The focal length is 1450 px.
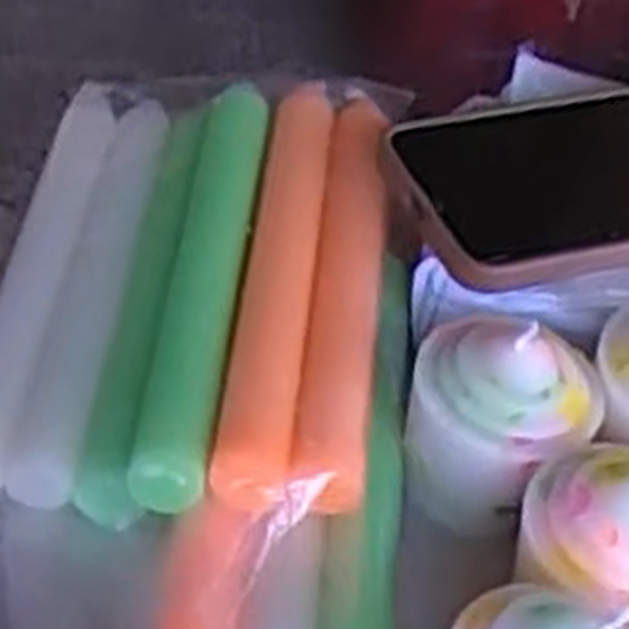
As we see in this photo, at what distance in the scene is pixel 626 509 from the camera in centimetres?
40.6

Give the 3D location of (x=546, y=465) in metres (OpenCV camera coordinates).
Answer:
(0.068, 0.044, 0.432)

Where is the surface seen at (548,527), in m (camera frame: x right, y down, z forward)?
(0.065, 0.059, 0.413)

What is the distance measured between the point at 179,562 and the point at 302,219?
143mm

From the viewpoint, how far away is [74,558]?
1.444ft

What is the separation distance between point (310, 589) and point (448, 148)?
0.633ft

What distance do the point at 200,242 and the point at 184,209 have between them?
0.061 ft

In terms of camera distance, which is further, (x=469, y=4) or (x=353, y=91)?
(x=469, y=4)

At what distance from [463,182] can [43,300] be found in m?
0.17

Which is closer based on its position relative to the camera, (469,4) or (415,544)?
(415,544)

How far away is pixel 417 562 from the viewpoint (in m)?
0.47

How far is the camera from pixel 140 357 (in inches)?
18.37

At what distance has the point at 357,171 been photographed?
1.714ft

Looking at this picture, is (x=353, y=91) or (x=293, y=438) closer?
(x=293, y=438)

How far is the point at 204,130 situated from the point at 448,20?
126.0 centimetres

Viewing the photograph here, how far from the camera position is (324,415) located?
44.1 centimetres

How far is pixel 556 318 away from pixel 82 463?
0.17 m

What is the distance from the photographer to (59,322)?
485 mm

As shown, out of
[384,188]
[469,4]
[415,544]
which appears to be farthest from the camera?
[469,4]

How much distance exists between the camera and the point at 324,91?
0.56 meters

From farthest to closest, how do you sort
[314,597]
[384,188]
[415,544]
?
1. [384,188]
2. [415,544]
3. [314,597]

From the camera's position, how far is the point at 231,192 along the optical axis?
1.703ft

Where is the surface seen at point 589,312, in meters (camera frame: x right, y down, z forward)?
(0.091, -0.001, 0.489)
